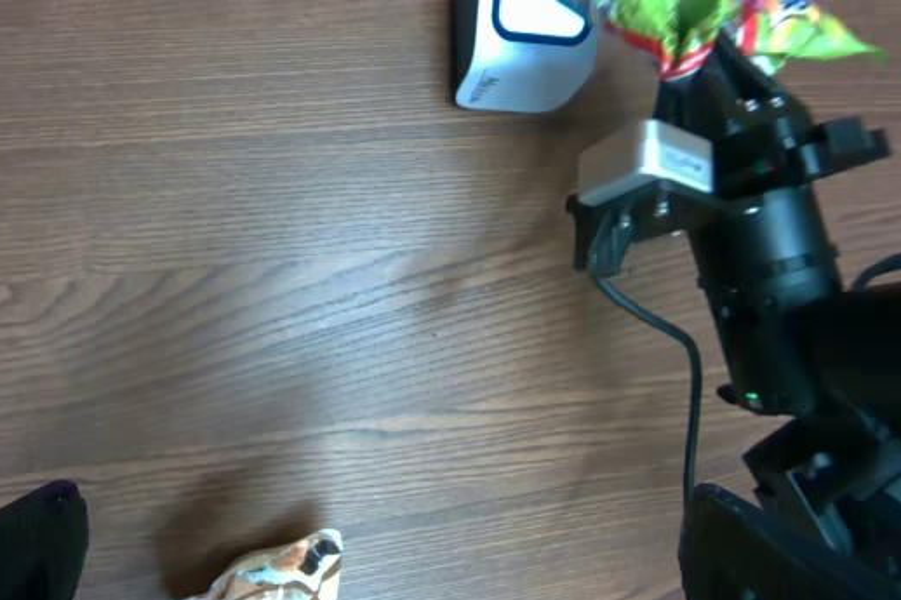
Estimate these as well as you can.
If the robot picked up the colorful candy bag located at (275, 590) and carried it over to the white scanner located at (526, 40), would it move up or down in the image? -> Up
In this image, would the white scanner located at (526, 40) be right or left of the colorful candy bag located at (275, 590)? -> Right
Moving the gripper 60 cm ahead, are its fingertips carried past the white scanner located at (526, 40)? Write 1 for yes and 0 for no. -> 1
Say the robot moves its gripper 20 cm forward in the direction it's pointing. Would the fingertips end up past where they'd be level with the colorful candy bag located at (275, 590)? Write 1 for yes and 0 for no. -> 1
